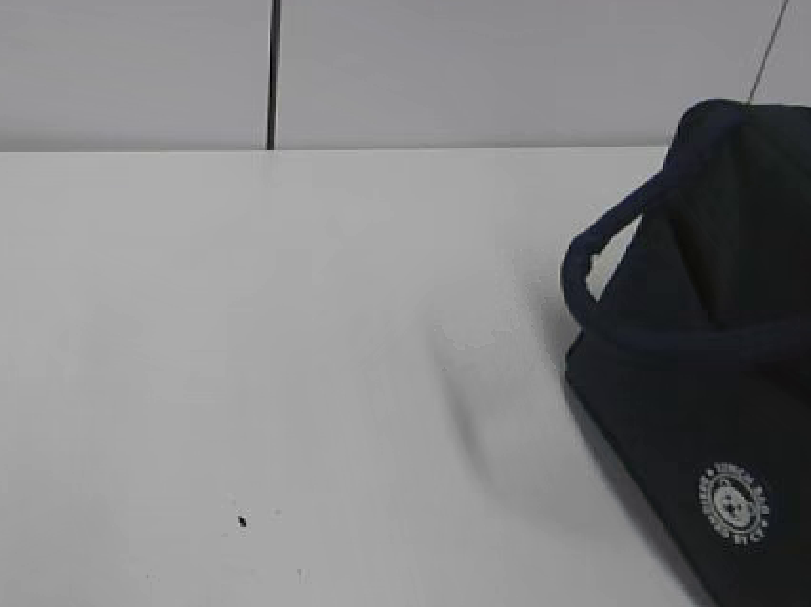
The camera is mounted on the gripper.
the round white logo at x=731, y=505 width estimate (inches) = 1.3
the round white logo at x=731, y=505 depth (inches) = 14.8
